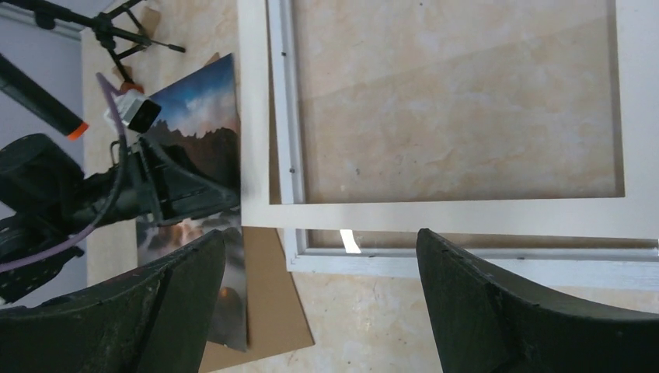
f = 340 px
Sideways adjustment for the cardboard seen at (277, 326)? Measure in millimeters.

left by 58 millimeters

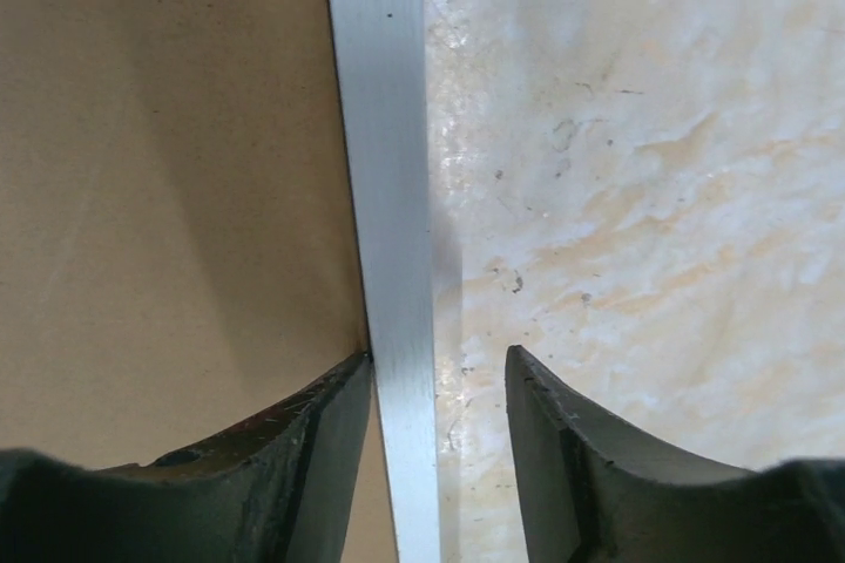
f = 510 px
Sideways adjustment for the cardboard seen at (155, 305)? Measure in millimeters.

left by 67 millimeters

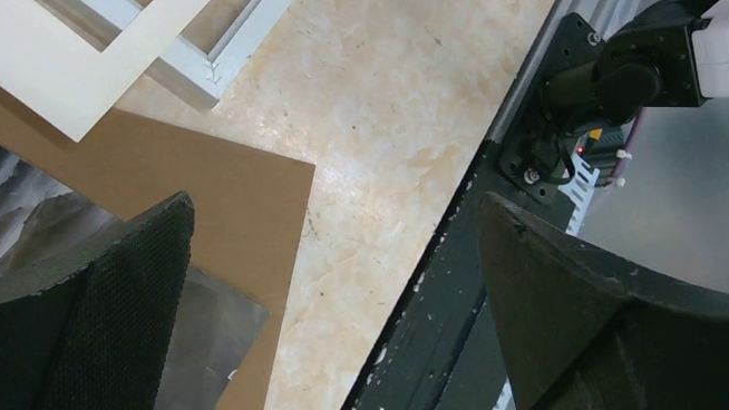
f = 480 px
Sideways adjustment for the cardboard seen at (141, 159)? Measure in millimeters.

left by 126 millimeters

